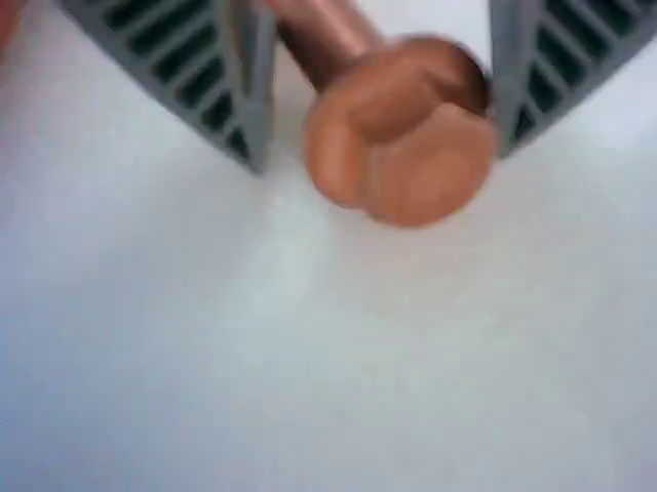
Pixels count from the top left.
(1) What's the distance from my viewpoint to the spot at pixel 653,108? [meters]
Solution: 0.123 m
